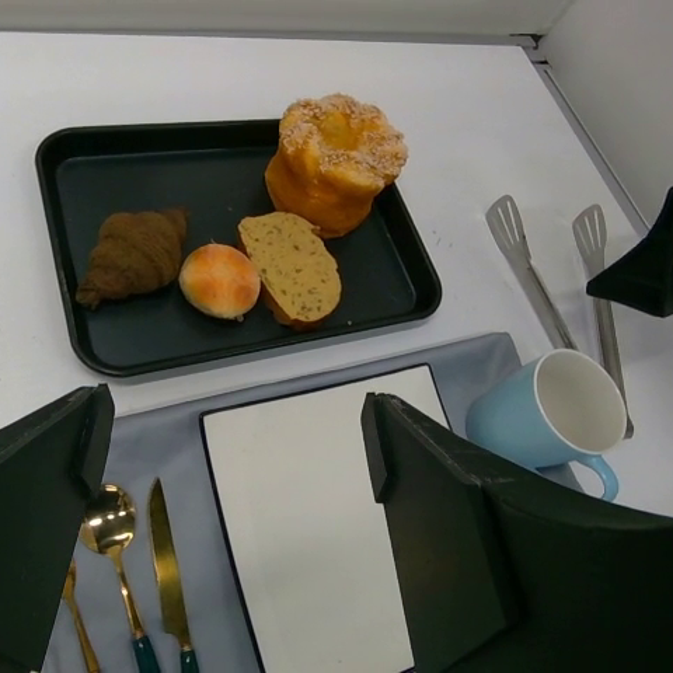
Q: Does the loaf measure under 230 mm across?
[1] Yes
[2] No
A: [1] Yes
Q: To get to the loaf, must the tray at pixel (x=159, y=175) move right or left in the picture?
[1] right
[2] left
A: [1] right
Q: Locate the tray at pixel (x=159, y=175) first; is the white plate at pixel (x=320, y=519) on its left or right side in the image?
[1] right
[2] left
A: [1] right
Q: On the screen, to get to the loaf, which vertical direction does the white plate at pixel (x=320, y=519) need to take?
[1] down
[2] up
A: [2] up
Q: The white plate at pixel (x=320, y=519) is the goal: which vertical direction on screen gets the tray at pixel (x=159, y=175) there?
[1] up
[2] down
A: [2] down
